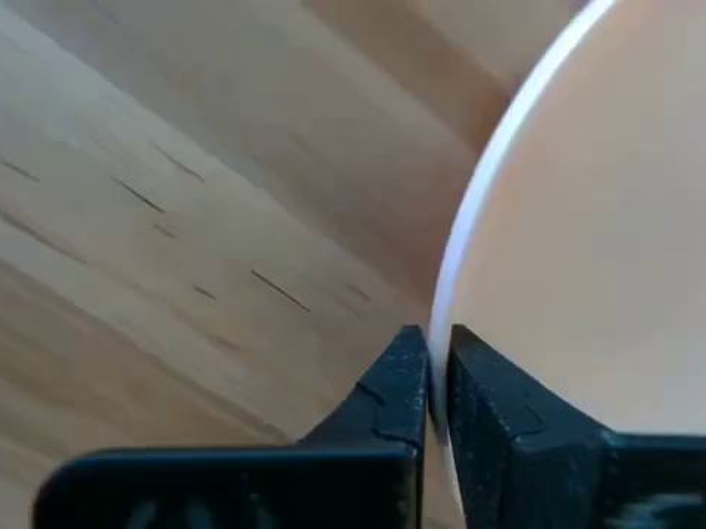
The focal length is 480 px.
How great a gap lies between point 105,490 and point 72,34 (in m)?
0.122

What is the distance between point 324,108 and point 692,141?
0.356 ft

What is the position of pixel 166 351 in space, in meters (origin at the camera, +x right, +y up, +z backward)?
(-0.053, -0.025, -0.142)

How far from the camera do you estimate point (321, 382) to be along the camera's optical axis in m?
0.146

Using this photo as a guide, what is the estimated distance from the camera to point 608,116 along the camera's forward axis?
126 millimetres

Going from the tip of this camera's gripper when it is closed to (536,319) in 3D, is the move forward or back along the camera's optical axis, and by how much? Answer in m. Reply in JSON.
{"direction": "forward", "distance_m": 0.025}

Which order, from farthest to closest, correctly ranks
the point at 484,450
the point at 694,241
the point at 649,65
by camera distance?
the point at 694,241 → the point at 649,65 → the point at 484,450

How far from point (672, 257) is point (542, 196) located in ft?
0.189

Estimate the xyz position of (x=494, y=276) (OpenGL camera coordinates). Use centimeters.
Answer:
(3.8, -0.3, -12.4)

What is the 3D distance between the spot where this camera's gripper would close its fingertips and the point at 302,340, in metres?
0.048

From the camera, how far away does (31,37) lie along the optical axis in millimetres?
121

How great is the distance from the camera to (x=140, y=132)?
12.7 centimetres

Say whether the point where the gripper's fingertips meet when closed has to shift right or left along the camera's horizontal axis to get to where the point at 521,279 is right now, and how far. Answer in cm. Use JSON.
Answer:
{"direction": "right", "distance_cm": 2.7}

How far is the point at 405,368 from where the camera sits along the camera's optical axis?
3.17 inches

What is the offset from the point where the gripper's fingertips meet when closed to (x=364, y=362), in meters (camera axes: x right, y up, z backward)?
(-0.016, -0.011, -0.037)

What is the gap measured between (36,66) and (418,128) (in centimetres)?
9.6

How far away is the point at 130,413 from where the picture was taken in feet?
0.483

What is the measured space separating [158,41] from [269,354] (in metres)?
0.088

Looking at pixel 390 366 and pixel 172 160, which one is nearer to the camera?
pixel 390 366

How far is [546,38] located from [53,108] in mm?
127

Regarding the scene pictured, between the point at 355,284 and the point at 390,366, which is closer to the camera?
the point at 390,366

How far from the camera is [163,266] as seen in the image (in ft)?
0.446

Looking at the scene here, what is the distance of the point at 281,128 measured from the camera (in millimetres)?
127

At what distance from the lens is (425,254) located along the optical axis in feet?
0.449

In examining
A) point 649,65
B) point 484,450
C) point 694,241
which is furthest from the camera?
point 694,241

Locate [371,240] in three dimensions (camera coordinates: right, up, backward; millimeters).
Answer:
(5, 7, -135)
